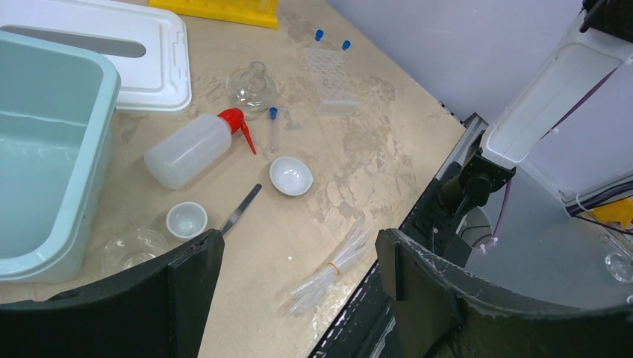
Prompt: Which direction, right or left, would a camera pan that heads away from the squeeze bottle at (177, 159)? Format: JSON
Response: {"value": "right"}

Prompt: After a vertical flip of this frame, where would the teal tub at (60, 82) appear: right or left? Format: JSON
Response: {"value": "left"}

